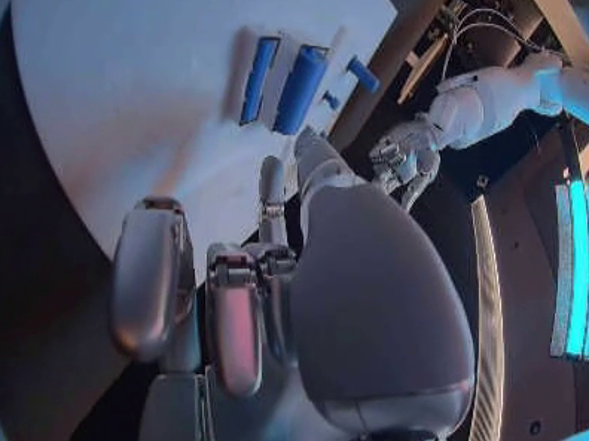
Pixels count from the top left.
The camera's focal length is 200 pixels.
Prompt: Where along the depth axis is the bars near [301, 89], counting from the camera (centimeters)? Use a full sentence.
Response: The camera sees the bars near [301, 89] at a depth of 14 centimeters.

